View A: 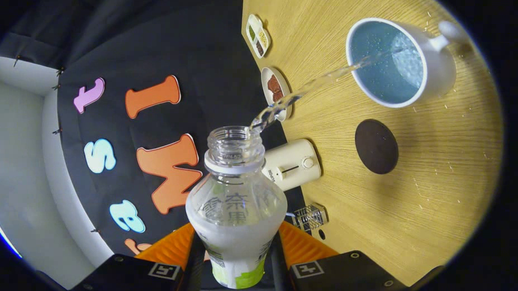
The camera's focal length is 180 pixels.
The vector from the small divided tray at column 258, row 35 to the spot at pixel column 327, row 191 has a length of 559 mm.
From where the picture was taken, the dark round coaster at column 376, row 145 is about 253 mm away.
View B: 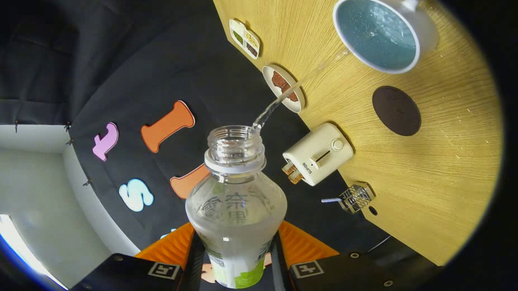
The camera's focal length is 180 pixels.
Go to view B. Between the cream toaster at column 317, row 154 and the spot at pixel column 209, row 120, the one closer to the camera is the cream toaster at column 317, row 154.
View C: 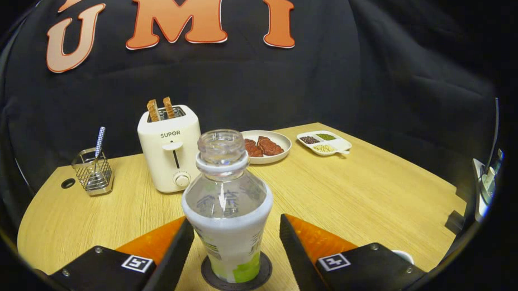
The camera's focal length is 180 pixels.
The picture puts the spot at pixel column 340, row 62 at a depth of 802 mm.
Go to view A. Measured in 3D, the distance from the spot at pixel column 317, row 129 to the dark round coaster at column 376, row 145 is 185 mm.
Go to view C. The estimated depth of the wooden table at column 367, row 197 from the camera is 343 mm.
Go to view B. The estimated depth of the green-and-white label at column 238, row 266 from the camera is 107 mm.
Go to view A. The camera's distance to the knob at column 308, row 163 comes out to 437 mm.
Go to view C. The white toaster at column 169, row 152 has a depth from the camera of 278 mm.
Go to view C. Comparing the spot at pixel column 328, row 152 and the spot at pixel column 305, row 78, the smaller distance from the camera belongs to the spot at pixel column 328, row 152.
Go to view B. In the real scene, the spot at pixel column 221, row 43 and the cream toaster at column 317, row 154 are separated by 725 mm, point to point.
